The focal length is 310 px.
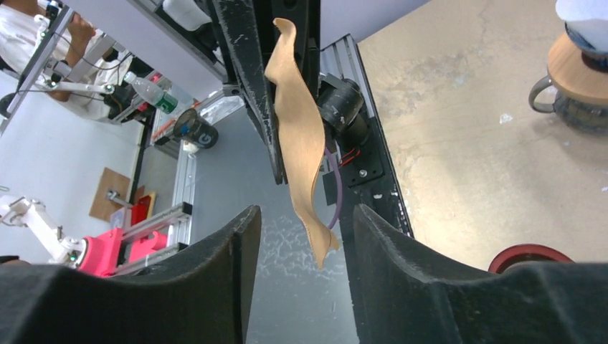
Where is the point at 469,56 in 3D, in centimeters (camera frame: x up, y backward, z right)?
(20.9, -53.7, 27.9)

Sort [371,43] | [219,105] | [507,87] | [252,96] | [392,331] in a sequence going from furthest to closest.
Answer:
1. [219,105]
2. [371,43]
3. [507,87]
4. [252,96]
5. [392,331]

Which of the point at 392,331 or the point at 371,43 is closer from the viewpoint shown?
the point at 392,331

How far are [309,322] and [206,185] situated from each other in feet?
1.486

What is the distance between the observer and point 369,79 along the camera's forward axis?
647 mm

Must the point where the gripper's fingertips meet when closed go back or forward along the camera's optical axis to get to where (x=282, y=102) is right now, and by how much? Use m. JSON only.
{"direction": "forward", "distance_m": 0.023}

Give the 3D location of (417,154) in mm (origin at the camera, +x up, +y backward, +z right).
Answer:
(38, -517, 179)

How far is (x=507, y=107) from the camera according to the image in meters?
0.466

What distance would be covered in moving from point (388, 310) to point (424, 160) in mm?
461

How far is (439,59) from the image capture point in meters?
0.569

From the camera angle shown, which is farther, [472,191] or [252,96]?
[472,191]

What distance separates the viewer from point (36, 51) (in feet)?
2.771

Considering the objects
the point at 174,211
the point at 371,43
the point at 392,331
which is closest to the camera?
the point at 392,331

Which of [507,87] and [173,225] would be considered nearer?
[507,87]

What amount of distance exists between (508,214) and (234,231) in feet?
1.381

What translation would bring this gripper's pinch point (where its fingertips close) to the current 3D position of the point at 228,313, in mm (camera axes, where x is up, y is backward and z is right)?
(-23, 63, -21)

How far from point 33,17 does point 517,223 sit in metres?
1.874

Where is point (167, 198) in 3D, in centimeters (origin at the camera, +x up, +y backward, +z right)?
(-16.2, -239.2, -109.8)

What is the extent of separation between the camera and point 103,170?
258.1cm

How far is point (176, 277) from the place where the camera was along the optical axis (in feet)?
0.198

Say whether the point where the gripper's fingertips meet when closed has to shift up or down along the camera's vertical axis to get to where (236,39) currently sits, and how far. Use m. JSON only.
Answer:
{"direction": "up", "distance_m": 0.098}

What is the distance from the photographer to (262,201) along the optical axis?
664 millimetres

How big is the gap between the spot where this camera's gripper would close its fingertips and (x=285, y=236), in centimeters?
45.7

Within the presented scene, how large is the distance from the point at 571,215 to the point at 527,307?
0.446m

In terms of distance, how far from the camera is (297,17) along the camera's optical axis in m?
0.183

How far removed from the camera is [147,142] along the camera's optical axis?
9.923ft

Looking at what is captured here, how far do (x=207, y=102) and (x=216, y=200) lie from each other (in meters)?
0.366
